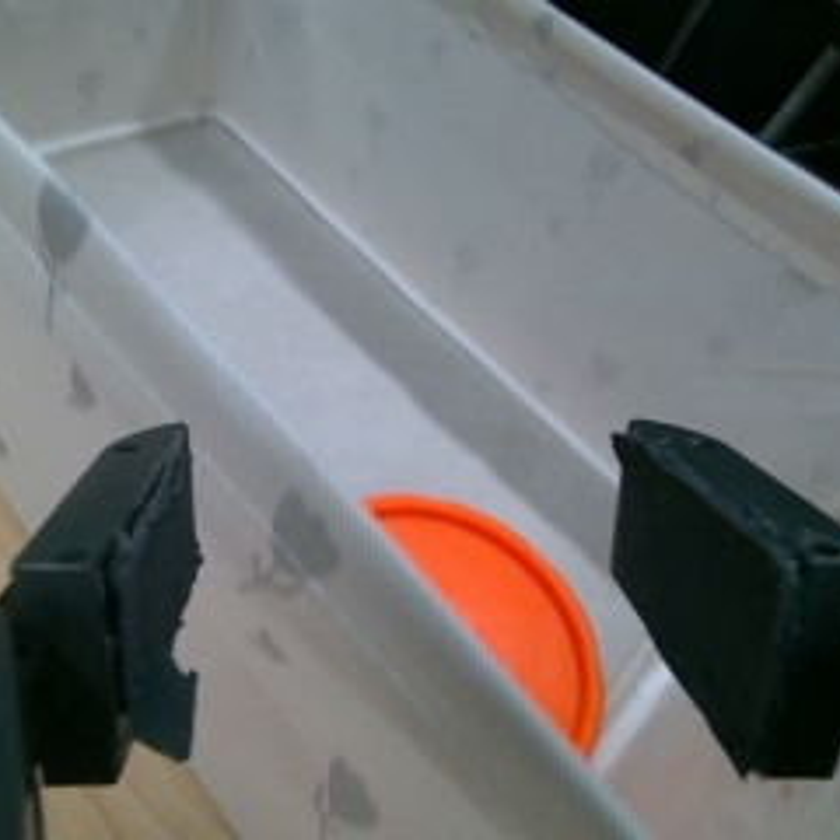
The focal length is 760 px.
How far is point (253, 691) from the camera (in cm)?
20.4
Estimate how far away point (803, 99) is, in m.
1.498
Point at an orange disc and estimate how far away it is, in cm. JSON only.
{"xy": [502, 607], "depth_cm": 35.7}
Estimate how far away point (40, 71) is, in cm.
43.7
